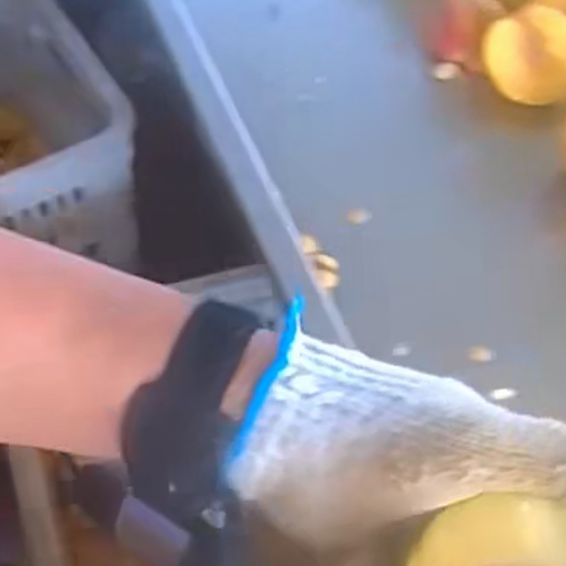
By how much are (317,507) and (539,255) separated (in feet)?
1.02

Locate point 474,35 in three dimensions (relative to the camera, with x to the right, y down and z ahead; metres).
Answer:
(0.126, -0.162, 0.607)

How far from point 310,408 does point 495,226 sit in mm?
312

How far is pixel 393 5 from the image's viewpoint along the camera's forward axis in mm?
645

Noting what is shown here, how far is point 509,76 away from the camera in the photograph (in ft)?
1.97

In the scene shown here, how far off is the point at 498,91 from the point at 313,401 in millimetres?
399

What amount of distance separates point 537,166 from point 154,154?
636 mm

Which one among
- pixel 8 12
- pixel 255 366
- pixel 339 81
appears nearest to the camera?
pixel 255 366

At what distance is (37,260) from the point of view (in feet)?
1.00

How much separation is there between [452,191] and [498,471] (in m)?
0.33

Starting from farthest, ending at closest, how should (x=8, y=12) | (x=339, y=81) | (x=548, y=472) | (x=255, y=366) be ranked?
1. (x=8, y=12)
2. (x=339, y=81)
3. (x=255, y=366)
4. (x=548, y=472)

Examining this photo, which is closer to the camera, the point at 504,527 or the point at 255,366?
the point at 504,527

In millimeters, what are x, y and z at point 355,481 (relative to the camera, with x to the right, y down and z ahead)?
(22, 60, 266)

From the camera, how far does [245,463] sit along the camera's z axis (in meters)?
0.29

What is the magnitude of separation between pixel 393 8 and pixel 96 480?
1.420 feet

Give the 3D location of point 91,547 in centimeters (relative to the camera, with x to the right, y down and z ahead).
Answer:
(-13.3, 18.4, 60.8)

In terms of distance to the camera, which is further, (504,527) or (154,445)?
(154,445)

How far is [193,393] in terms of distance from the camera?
28.3cm

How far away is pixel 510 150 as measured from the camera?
581 millimetres

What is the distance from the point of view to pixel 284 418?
274mm

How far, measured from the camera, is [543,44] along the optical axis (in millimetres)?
594

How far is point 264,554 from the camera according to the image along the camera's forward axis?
57.7 centimetres

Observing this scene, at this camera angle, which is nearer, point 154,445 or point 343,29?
point 154,445
